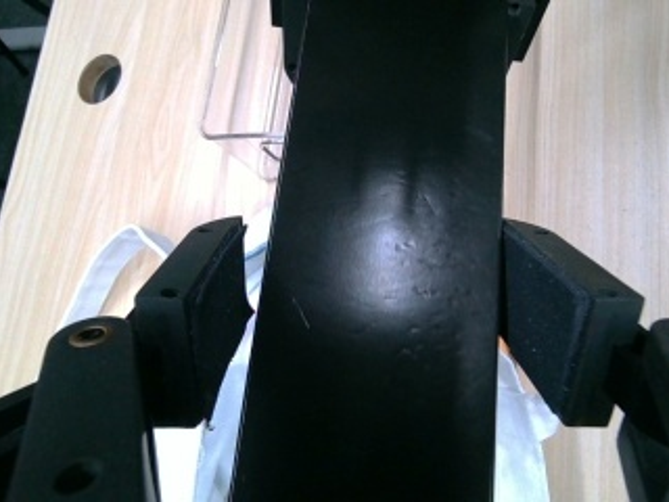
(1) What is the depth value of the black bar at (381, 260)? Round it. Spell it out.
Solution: Nine centimetres
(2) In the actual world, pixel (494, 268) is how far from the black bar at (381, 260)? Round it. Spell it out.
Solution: Two centimetres
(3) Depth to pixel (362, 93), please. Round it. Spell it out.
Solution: Nine centimetres
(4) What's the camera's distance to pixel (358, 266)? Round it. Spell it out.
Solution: Nine centimetres
